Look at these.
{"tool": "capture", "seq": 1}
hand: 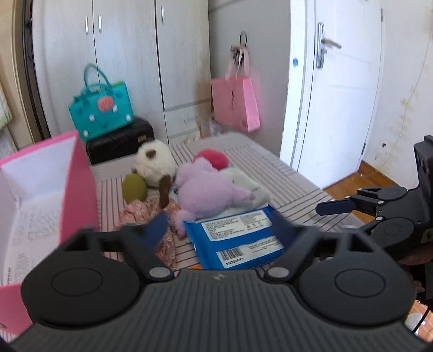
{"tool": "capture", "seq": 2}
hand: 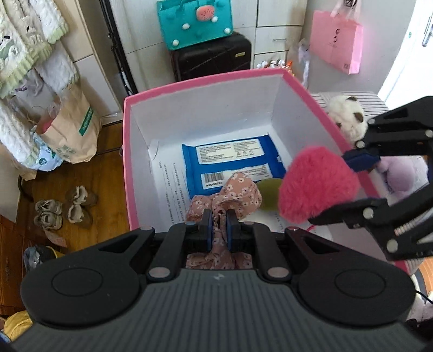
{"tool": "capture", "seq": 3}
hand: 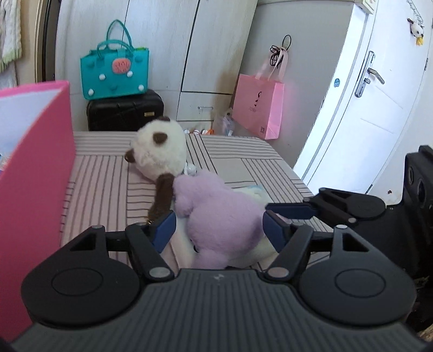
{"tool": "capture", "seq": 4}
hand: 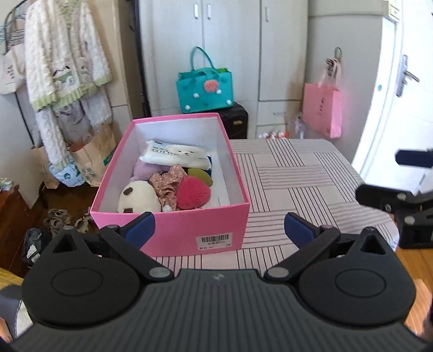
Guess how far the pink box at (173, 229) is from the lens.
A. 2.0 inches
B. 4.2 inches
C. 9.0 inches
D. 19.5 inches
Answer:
C
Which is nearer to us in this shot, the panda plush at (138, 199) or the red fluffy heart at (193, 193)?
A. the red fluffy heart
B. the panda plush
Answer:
B
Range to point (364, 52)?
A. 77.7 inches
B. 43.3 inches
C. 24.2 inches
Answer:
C
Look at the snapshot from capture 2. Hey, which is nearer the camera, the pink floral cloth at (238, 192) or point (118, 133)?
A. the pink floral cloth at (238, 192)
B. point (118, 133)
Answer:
A
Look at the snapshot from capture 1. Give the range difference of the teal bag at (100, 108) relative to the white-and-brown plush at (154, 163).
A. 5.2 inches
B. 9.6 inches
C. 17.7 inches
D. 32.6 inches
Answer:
C
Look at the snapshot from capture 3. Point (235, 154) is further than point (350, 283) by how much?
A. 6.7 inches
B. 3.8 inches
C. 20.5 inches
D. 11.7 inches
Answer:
D
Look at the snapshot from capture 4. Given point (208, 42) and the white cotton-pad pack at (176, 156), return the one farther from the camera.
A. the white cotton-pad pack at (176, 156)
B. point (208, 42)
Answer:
B
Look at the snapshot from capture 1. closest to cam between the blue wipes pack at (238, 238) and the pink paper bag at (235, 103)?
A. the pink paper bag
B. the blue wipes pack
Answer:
B
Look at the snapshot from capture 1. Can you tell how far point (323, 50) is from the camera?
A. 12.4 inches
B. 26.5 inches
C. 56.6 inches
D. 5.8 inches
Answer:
B
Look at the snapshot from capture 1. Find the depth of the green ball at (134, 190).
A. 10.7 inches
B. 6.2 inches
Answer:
A
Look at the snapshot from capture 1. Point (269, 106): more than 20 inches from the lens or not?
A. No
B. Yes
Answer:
B
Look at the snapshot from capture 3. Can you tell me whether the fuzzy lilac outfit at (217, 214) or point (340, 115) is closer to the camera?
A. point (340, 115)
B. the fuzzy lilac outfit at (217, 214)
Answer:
B
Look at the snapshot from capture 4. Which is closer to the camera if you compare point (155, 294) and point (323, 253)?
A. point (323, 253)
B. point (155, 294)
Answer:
B
